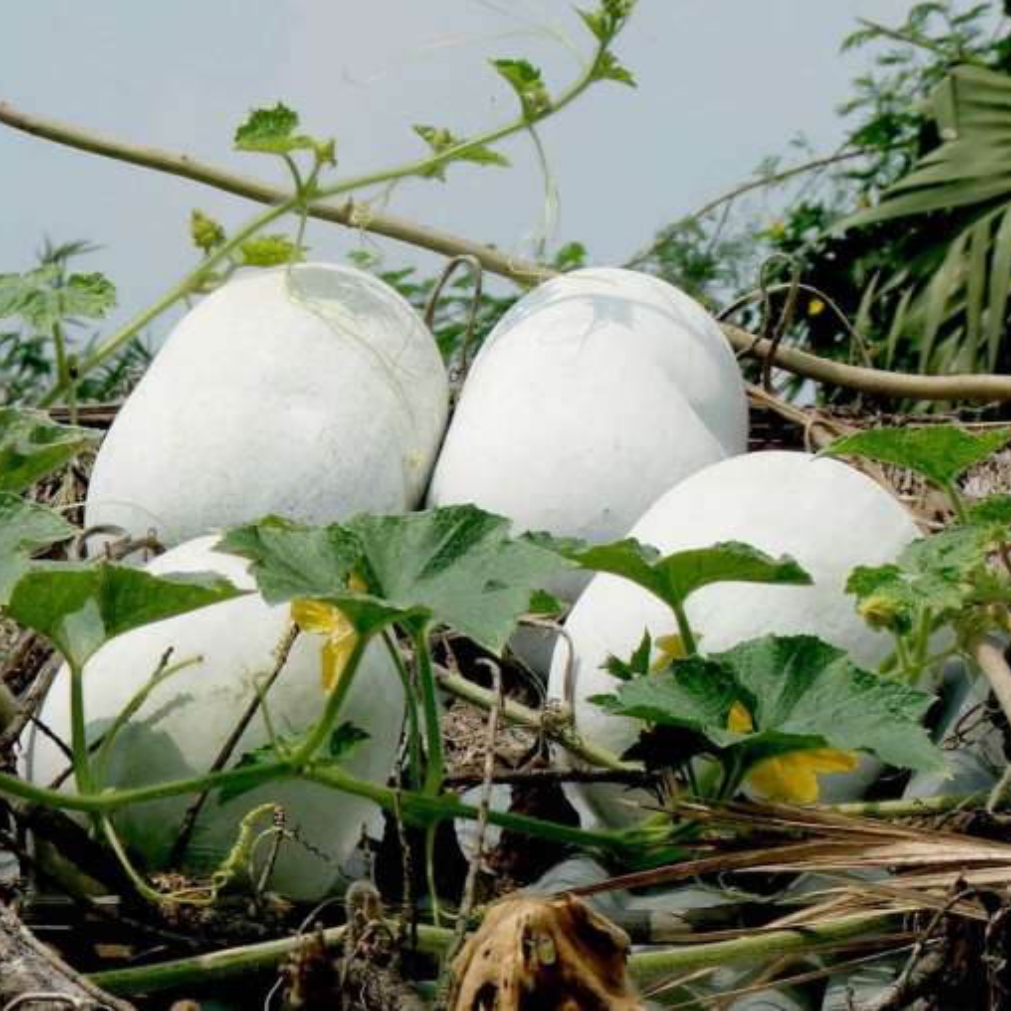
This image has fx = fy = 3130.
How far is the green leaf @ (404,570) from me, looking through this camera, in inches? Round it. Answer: 78 in
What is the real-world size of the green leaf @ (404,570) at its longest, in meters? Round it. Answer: 0.22 m
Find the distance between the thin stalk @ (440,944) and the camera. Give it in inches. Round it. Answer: 81 in
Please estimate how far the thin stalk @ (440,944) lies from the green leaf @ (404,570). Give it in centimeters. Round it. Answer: 26 cm
